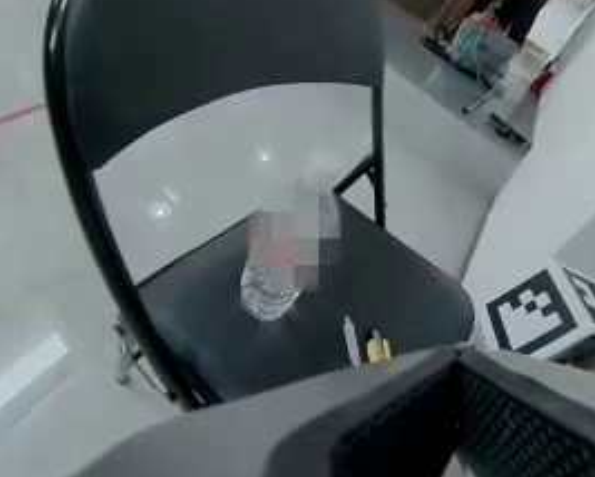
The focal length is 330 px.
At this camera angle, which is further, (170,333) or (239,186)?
(239,186)

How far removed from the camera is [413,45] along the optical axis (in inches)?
82.65

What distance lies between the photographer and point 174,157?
130.5 cm

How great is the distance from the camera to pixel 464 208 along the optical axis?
1415 millimetres

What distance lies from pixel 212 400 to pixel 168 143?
1.160 metres

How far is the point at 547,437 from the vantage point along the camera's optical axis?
5.4cm

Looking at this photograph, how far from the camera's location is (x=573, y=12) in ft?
8.221

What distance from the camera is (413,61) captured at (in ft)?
6.022

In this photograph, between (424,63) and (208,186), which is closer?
(208,186)

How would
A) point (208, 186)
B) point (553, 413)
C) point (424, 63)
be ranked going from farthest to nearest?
point (424, 63) > point (208, 186) > point (553, 413)

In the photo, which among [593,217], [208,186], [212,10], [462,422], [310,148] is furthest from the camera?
[310,148]

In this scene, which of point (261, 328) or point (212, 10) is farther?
point (261, 328)

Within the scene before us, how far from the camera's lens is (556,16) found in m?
2.655

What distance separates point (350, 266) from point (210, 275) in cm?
20.3

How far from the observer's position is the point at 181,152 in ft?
4.351

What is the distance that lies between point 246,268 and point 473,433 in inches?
13.55

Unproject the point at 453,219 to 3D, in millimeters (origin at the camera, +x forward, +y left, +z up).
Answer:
(1357, -662, 73)

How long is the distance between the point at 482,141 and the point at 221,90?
1.469 metres

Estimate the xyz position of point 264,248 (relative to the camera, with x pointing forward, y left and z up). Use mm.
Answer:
(361, 33, -10)

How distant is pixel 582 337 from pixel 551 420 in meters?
0.130

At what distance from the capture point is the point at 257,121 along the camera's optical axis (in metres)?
1.543

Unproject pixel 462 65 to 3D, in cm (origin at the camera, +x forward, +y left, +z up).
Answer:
(208.6, -113.7, 130.7)

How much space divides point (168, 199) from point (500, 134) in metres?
1.537
